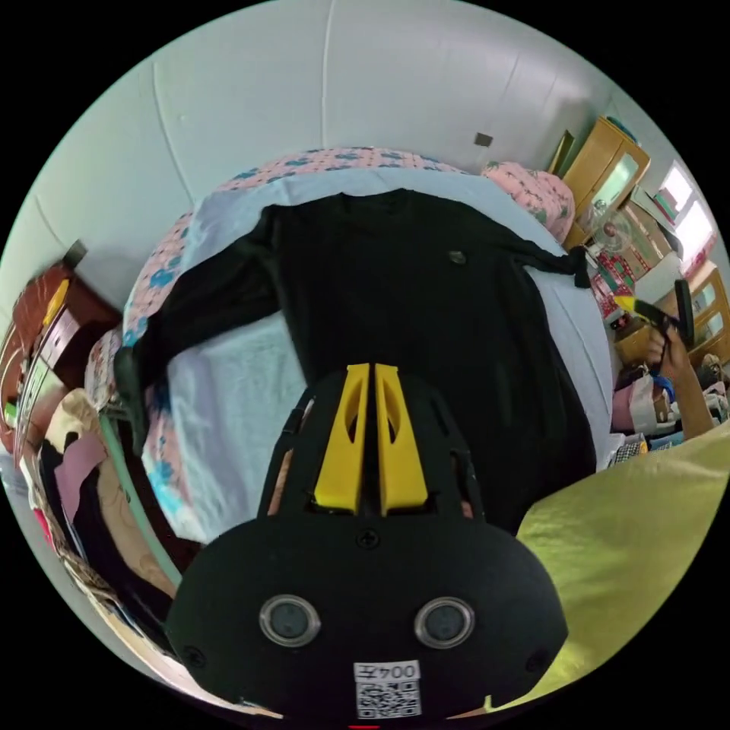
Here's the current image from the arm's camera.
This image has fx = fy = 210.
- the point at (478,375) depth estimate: 362 mm
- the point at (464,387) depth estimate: 352 mm
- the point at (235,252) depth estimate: 387 mm
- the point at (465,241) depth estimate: 468 mm
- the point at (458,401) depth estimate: 345 mm
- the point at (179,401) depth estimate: 281 mm
